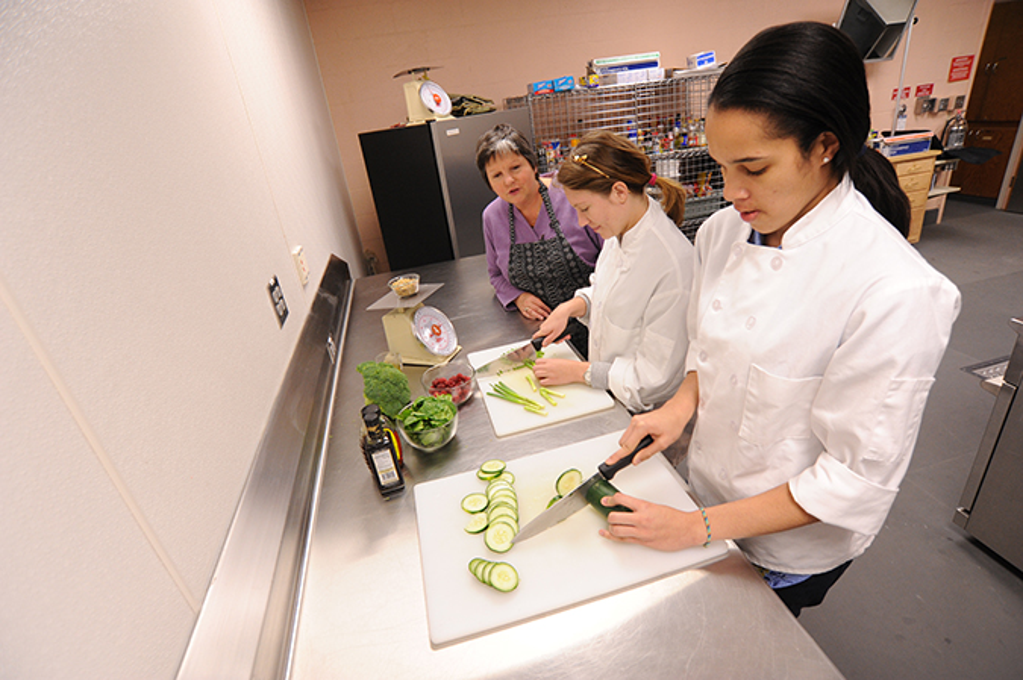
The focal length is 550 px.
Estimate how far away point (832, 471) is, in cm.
74.2
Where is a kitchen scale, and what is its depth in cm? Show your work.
Pixel: (417, 329)
Endpoints: (385, 296), (447, 361)
Size in pixels = sqrt((447 - 385)^2 + (361 - 296)^2) = 90 px
True size ≈ 22.3 cm
Distance from the camera = focal length * true size / size in pixels = 550 * 22.3 / 90 = 136.3 cm
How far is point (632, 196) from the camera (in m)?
1.190
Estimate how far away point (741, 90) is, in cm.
71.6
